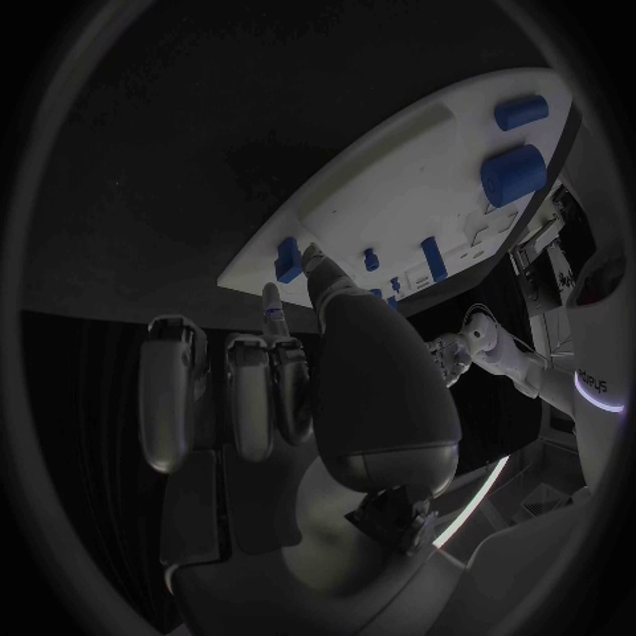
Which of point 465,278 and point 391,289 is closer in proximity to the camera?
point 391,289

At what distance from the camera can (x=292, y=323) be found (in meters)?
0.390

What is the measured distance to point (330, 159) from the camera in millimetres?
98

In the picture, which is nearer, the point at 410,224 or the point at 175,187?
the point at 175,187

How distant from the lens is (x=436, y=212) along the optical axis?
0.415 feet

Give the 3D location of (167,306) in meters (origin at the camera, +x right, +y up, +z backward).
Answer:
(-0.193, 0.012, -0.188)

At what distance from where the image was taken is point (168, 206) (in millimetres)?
89

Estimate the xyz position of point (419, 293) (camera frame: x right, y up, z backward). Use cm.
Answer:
(28.7, 5.2, -43.0)

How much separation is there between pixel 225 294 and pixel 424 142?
0.758 feet

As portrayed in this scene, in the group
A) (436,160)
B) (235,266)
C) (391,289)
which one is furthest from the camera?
(391,289)

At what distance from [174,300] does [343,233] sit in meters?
0.208

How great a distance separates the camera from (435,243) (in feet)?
0.521

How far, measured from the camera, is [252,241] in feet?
0.460

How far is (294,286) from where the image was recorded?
227mm

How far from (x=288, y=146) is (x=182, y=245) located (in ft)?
0.356

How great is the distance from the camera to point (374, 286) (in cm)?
29.6

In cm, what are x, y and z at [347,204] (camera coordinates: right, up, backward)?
(2.3, 6.0, -10.8)

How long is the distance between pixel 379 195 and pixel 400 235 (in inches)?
2.29

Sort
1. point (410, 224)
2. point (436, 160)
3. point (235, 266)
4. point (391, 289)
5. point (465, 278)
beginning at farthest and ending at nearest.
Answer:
point (465, 278) → point (391, 289) → point (235, 266) → point (410, 224) → point (436, 160)

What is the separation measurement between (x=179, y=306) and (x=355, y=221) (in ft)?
0.752

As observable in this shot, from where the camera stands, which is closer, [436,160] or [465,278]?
[436,160]

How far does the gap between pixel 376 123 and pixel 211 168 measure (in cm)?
10.2

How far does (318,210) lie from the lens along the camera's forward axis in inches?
4.21
